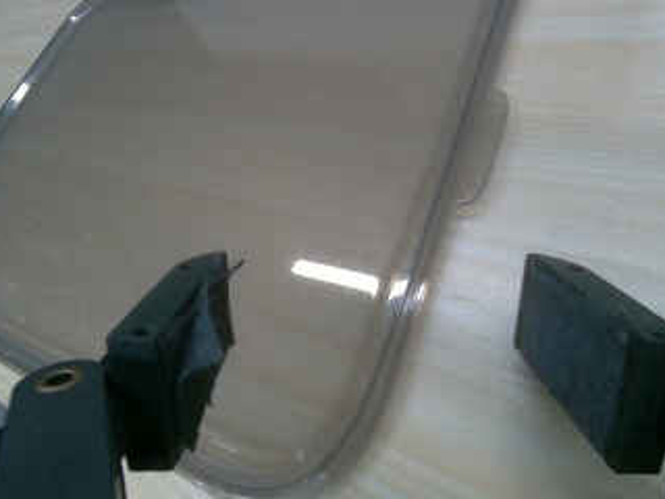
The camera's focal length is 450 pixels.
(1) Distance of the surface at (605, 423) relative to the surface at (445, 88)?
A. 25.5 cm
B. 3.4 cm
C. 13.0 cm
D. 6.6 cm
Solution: C. 13.0 cm
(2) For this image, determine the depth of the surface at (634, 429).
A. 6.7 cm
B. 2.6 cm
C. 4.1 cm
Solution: A. 6.7 cm
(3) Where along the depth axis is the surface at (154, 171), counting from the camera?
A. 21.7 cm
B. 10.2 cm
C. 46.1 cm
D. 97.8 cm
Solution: A. 21.7 cm
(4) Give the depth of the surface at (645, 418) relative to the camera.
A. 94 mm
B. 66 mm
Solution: B. 66 mm
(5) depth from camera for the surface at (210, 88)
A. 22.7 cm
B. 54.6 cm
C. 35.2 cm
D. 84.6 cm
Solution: A. 22.7 cm
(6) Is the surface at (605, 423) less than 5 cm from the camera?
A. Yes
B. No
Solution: B. No
